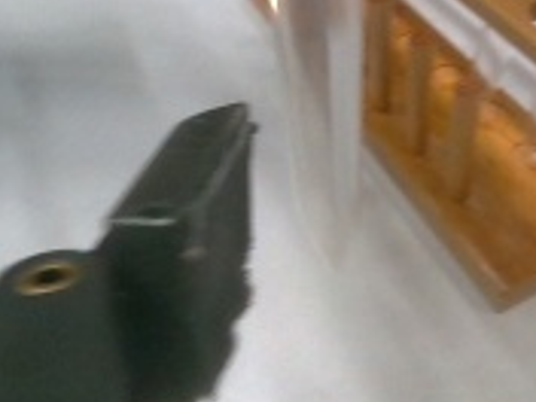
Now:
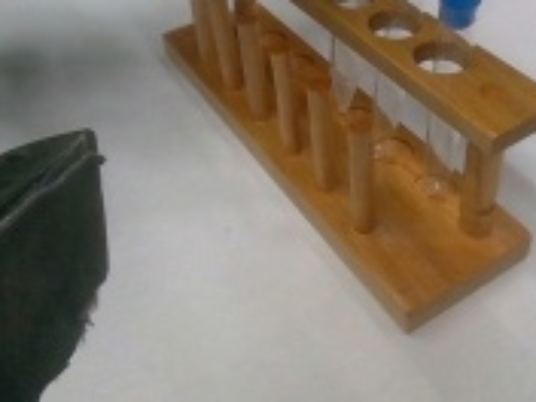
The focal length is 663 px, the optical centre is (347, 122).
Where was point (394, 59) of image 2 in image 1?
[508, 15]
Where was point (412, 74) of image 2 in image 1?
[529, 33]
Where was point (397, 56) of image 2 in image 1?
[511, 12]
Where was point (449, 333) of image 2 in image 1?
out of view
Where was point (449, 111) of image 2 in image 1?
out of view
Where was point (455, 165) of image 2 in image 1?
out of view
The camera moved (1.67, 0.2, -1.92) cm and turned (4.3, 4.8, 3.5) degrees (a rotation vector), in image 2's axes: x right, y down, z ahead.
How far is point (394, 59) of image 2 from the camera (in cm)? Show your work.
In image 1: (508, 15)
Lens distortion: small
Corrected for the turn = (508, 15) rotated by (-4.3, -4.8, -3.5) degrees = (444, 59)
Shift in x = 444 - 394 = 50 px
Pixels from centre = 444 - 347 = 97 px
Depth = (focal length · move right - pixels from centre · move ahead) / shift = (663 · 1.67 - 97 · (-1.92)) / 50 = (1107.21 - (-186.24)) / 50 = 1293.45 / 50 = 25.9 cm
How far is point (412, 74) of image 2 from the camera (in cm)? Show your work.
In image 1: (529, 33)
Lens distortion: small
Corrected for the turn = (529, 33) rotated by (-4.3, -4.8, -3.5) degrees = (465, 75)
Shift in x = 465 - 412 = 53 px
Pixels from centre = 465 - 347 = 118 px
Depth = (focal length · move right - pixels from centre · move ahead) / shift = (663 · 1.67 - 118 · (-1.92)) / 53 = (1107.21 - (-226.56)) / 53 = 1333.77 / 53 = 25.2 cm
